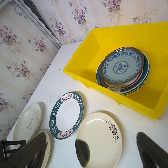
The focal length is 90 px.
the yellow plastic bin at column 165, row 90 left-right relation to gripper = right
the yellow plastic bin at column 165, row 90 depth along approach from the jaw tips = 9 centimetres
